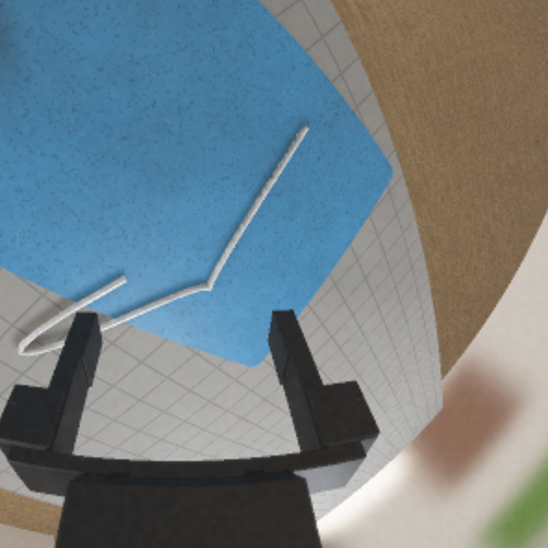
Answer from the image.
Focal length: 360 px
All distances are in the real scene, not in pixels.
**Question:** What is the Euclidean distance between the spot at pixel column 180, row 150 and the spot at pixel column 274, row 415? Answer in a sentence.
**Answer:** They're about 13.1 inches apart.

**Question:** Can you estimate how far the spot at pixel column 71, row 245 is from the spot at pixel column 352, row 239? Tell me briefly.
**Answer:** Best guess: 9.5 inches.

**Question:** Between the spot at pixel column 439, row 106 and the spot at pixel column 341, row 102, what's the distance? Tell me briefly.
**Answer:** Roughly 71.9 inches in a straight line.

